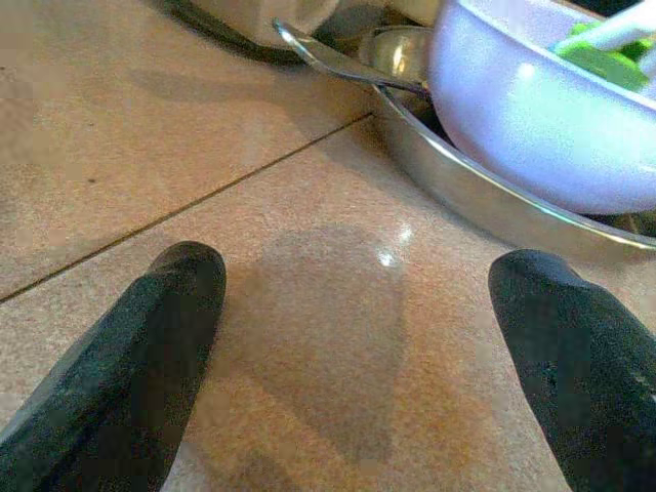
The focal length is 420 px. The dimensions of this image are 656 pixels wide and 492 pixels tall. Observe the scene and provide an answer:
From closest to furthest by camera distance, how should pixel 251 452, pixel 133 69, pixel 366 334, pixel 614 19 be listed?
pixel 251 452
pixel 366 334
pixel 614 19
pixel 133 69

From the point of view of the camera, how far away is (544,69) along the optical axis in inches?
4.78

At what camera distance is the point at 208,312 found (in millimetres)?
90

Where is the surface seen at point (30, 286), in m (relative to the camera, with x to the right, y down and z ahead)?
(-0.073, 0.010, 0.097)

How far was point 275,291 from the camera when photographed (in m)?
0.12

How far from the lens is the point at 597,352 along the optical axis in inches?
2.50

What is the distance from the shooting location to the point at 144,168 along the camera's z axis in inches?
5.25

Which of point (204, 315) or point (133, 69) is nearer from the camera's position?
point (204, 315)

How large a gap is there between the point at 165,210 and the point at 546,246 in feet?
0.42

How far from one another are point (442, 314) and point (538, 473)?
1.83 inches

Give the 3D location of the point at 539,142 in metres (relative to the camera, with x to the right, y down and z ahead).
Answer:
(0.067, -0.034, 0.133)

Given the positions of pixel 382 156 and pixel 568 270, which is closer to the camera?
pixel 568 270

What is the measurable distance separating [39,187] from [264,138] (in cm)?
7.7

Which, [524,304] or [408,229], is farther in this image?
[408,229]

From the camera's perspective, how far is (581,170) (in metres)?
0.13

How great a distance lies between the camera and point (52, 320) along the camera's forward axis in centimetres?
9.3

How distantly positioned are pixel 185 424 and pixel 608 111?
13.6cm

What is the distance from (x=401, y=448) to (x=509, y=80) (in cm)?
11.3

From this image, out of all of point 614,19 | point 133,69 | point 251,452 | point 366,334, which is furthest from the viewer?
point 133,69

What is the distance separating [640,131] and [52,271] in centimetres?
16.4

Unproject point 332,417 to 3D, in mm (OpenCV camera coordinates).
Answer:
(0, 40, 96)

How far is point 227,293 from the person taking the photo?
111 mm

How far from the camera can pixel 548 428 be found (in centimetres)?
7.2
